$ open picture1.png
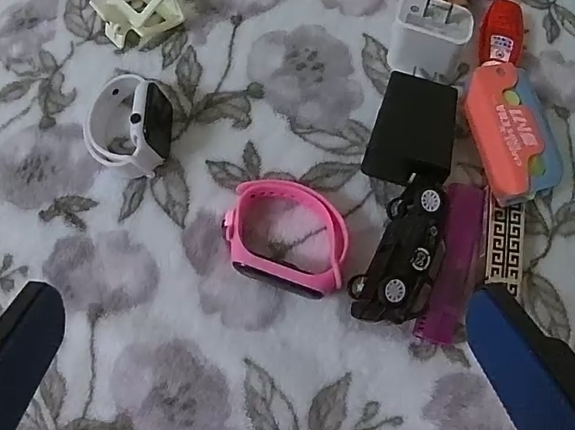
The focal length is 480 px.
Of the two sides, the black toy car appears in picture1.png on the right.
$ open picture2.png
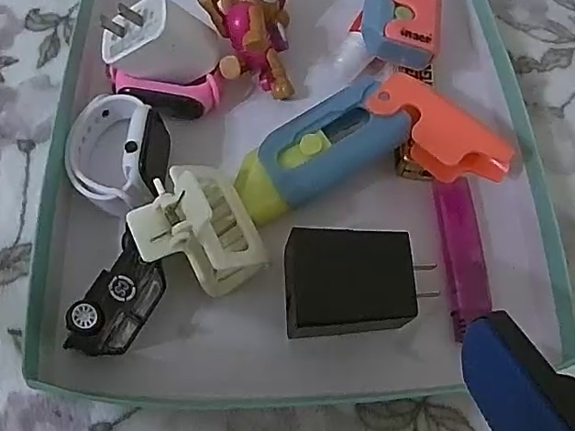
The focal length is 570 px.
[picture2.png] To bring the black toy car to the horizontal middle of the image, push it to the right.
